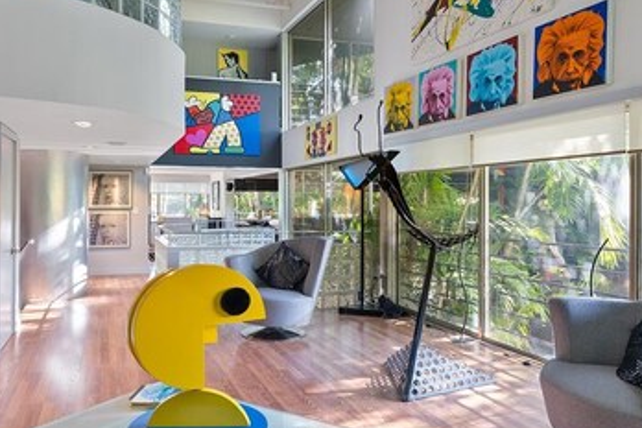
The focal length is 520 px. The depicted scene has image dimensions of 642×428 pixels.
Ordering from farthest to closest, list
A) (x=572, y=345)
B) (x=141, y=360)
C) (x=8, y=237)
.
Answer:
(x=8, y=237) → (x=572, y=345) → (x=141, y=360)

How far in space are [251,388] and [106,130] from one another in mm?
2815

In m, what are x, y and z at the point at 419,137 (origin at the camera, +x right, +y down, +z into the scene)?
(1.12, -0.90, 6.09)

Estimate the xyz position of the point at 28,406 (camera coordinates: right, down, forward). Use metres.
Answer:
(-2.07, 1.35, 3.49)

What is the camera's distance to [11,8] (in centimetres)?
332

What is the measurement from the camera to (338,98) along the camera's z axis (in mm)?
8508

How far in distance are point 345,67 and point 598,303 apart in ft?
19.6

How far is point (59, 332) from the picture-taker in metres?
5.48

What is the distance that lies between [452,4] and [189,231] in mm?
6322

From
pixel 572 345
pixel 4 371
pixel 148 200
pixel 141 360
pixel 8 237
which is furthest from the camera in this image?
pixel 148 200

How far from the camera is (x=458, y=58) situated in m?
5.40

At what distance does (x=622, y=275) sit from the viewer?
414 centimetres

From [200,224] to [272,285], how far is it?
21.7 ft

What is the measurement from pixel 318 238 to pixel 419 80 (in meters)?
2.18

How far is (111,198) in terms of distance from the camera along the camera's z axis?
976 centimetres

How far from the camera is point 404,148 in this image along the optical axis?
21.1ft

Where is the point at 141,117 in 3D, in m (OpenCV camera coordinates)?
(-1.54, -0.83, 4.24)

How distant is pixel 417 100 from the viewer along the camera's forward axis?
6.08 m

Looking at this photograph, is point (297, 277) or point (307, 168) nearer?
point (297, 277)

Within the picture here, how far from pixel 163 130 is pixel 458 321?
3.81 metres

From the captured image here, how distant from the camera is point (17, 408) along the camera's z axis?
3452 mm

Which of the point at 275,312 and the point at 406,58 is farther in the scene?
the point at 406,58

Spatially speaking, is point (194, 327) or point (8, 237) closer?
point (194, 327)
